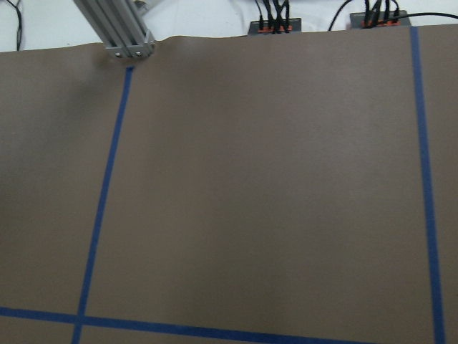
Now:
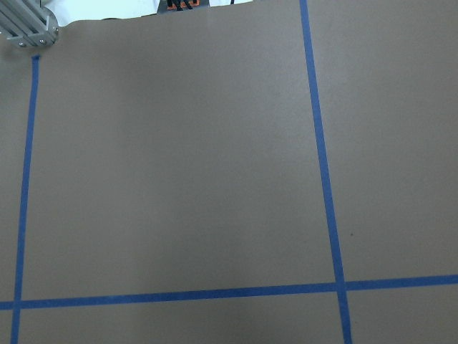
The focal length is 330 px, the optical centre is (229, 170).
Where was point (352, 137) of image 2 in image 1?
out of view
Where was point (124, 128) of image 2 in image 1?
[210, 147]
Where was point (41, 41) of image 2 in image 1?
[137, 53]
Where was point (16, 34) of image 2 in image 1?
[116, 44]
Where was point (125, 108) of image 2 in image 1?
[213, 126]
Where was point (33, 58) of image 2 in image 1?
[127, 69]
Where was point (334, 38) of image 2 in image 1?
[448, 73]
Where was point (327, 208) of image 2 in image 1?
[433, 262]
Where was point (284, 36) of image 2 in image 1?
[390, 67]
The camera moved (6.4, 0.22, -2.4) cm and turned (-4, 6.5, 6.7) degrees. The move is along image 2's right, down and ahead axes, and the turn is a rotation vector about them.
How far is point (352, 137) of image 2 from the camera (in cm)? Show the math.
In image 1: out of view, so can't triangulate
Depth by eye ≈ 41.4 cm
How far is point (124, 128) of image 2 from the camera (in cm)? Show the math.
In image 1: (210, 147)
Lens distortion: small
Without the rotation = (210, 147) rotated by (4, -6.5, -6.7) degrees = (168, 128)
Disparity in x = 168 - 124 = 44 px
Pixels from centre = 168 - 229 = -61 px
Depth = (focal length * move right - pixels from centre * move ahead) / disparity = (330 * 6.4 - (-61) * (-2.4)) / 44 = (2112 - 146.4) / 44 = 1965.6 / 44 = 44.7 cm
